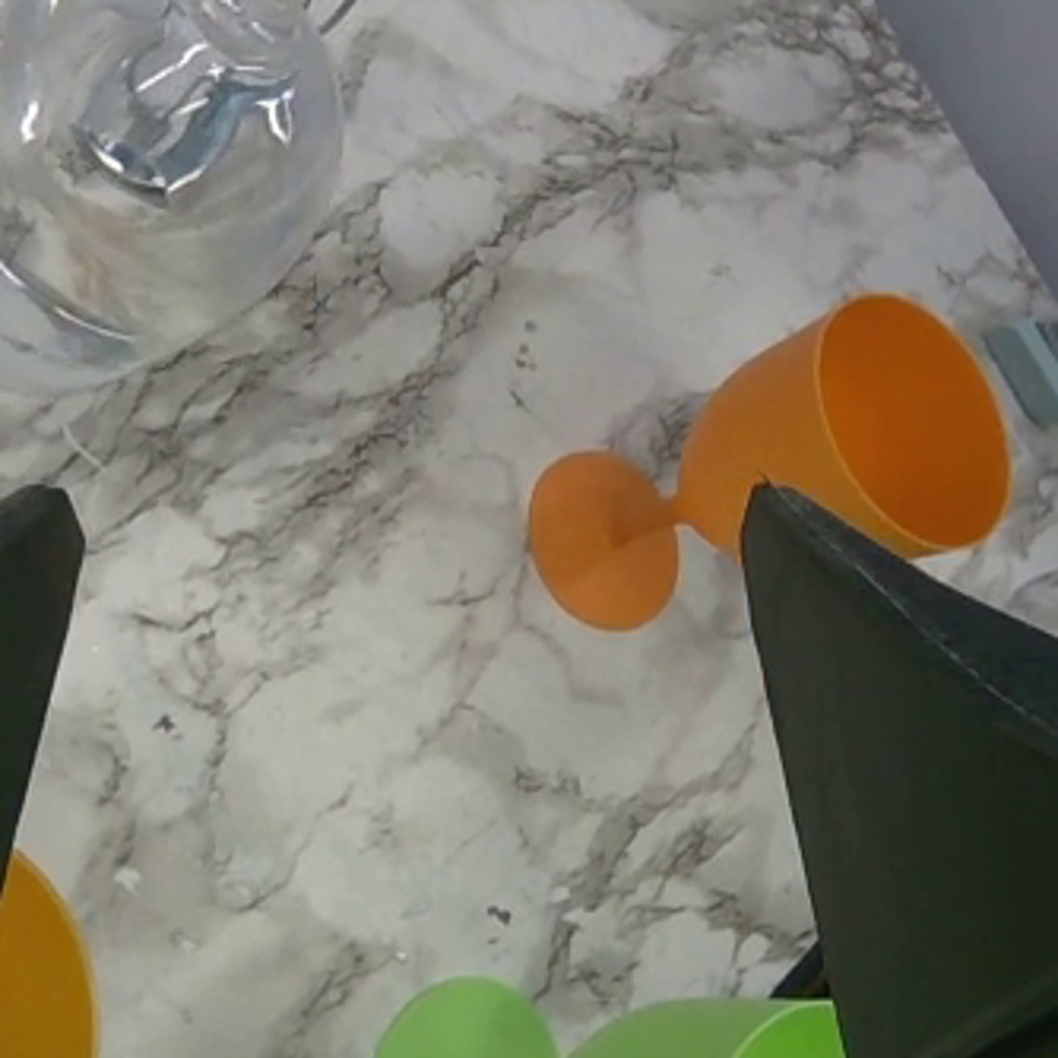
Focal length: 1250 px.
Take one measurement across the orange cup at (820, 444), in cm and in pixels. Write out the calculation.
Physical size ~ 18.3 cm
Endpoints: (531, 515), (996, 401)
Size in pixels = sqrt((996 - 531)**2 + (515 - 401)**2) = 479 px
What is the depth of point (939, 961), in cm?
9.1
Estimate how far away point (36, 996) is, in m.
0.220
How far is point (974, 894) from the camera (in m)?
0.085
